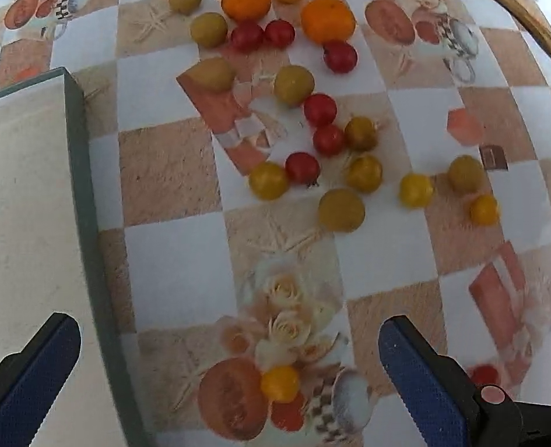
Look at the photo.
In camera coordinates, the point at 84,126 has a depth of 21.6 cm.
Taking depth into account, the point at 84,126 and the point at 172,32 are 10.1 cm apart.
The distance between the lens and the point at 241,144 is 22.5 cm.
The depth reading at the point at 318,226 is 21.8 cm.
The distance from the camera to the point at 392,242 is 21.8 cm.
